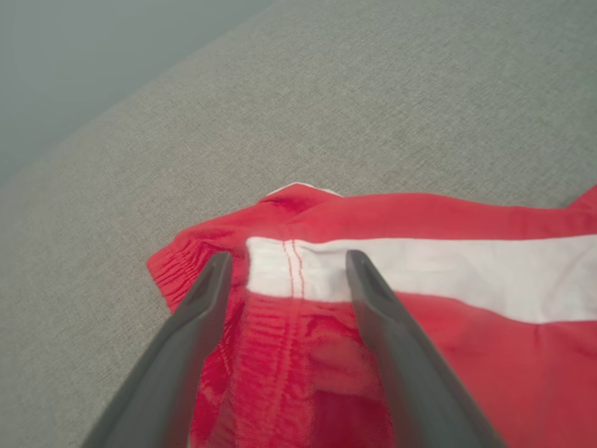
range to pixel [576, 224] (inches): 5
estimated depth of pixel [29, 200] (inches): 9
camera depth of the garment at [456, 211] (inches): 6
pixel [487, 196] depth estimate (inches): 7
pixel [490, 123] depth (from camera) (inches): 8
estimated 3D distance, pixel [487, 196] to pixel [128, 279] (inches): 9
